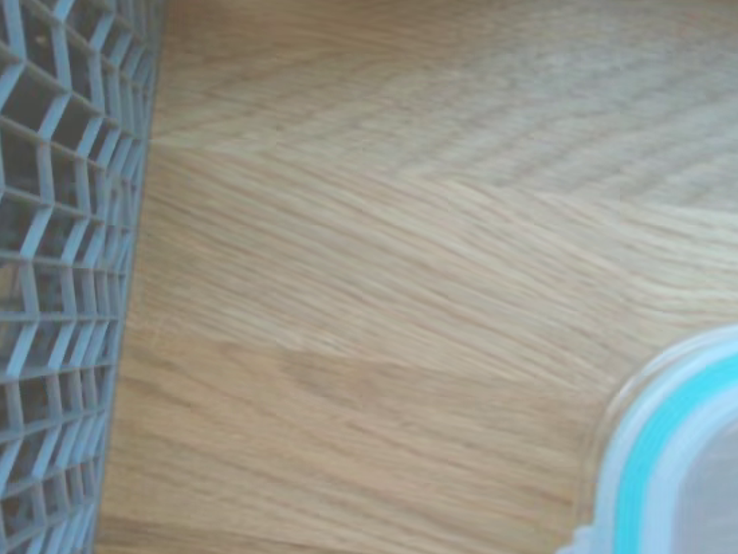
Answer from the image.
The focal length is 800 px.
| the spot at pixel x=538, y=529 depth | 21.1 cm |
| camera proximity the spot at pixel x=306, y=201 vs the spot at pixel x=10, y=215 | The spot at pixel x=10, y=215 |
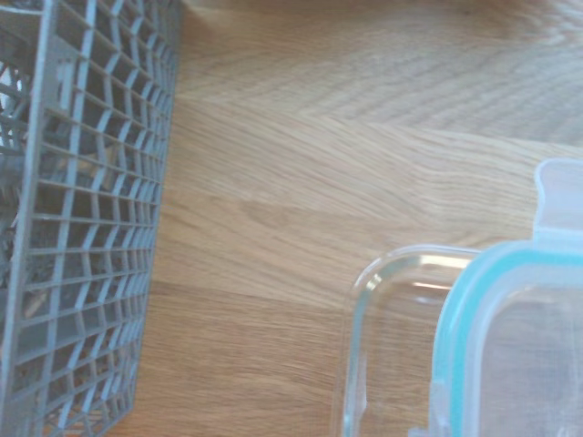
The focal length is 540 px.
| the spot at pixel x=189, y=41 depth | 30.5 cm |
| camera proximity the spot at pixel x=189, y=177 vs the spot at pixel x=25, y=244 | The spot at pixel x=25, y=244 |
